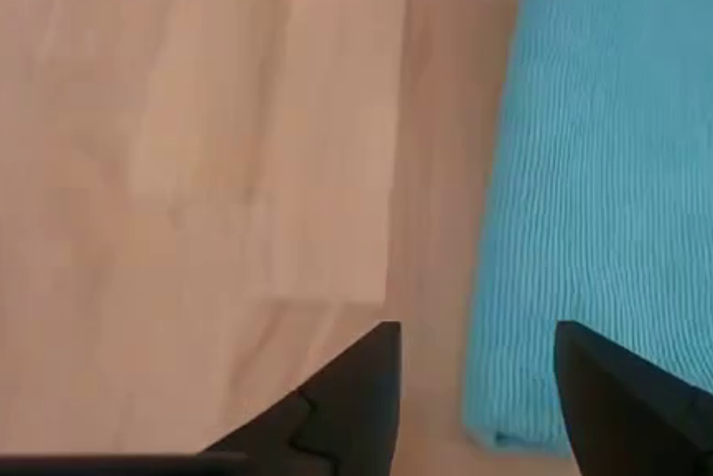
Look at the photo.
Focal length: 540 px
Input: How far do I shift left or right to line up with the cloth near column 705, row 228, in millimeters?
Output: 85 to the right
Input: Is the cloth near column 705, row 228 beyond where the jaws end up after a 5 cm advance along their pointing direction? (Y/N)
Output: Y
